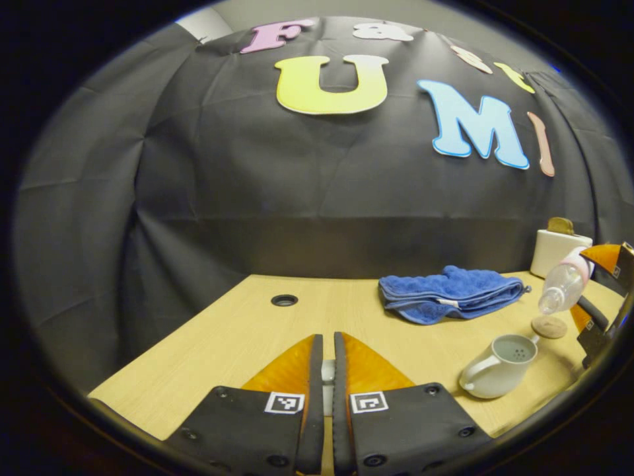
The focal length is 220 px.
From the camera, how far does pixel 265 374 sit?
3.28 inches

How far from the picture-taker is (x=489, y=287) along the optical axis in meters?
0.326

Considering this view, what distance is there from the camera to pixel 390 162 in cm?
46.8

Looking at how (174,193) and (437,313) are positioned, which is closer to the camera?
(437,313)

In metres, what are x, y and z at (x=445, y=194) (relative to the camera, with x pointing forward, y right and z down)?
(0.458, 0.326, -0.130)

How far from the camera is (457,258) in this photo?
484 mm

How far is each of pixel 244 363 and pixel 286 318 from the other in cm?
14.5

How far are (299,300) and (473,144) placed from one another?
65.5 cm

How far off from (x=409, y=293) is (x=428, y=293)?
0.037 m

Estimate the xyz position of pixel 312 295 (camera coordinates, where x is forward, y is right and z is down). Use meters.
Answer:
(0.465, -0.012, 0.147)

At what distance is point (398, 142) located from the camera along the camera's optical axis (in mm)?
457

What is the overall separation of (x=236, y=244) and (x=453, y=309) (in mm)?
545

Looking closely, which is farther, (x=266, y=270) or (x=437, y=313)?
(x=266, y=270)

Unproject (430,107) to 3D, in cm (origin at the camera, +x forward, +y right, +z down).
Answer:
(42.6, 31.3, -42.4)

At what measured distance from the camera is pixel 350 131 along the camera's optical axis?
0.467 metres

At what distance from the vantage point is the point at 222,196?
0.510m

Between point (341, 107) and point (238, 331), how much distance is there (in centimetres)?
59.3

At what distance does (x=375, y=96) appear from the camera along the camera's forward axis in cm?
42.1

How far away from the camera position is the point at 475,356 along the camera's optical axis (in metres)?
0.186

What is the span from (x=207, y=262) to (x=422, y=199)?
2.079 feet

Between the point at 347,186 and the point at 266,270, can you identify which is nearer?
the point at 347,186
